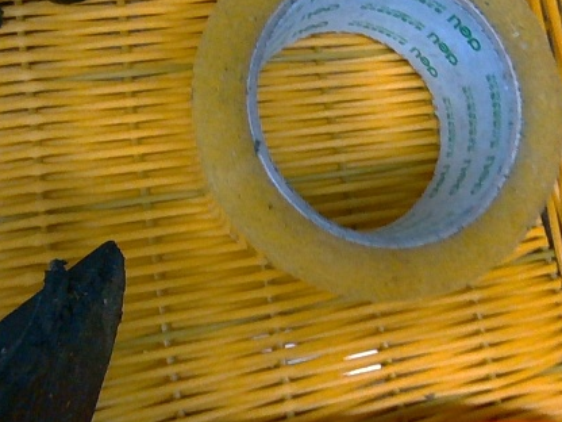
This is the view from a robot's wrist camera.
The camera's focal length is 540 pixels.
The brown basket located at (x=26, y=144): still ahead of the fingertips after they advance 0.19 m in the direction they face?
Nope
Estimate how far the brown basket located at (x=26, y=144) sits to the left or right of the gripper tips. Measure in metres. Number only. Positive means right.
-0.098
